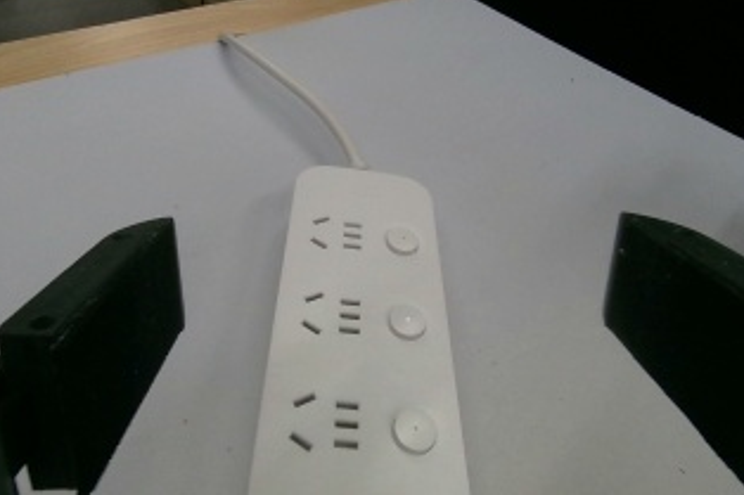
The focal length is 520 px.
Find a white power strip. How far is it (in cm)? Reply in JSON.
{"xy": [358, 418], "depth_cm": 16.8}
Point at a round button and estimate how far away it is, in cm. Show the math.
Location: (413, 429)
Opposite edges: (398, 414), (429, 446)
Apparent span = sqrt((429 - 398)^2 + (446 - 414)^2) = 45 px
Physical span ≈ 1.4 cm
Distance from the camera = focal length * physical span / apparent span = 520 * 1.4 / 45 = 16.2 cm
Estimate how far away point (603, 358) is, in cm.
23.6
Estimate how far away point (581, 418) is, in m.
0.213
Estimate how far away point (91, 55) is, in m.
0.378
